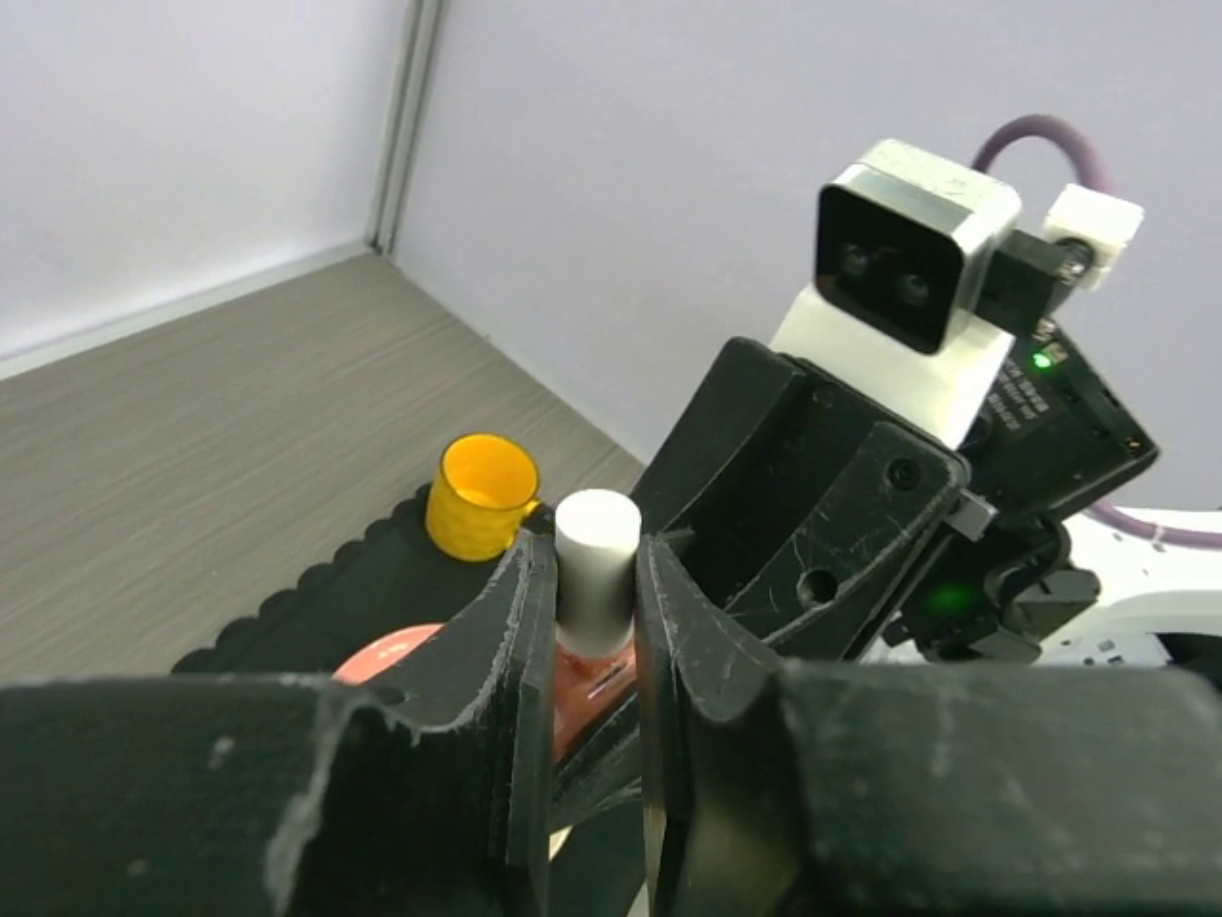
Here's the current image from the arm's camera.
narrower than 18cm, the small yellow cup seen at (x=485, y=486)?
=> Yes.
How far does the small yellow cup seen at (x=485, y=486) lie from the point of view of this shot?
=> Approximately 67.4cm.
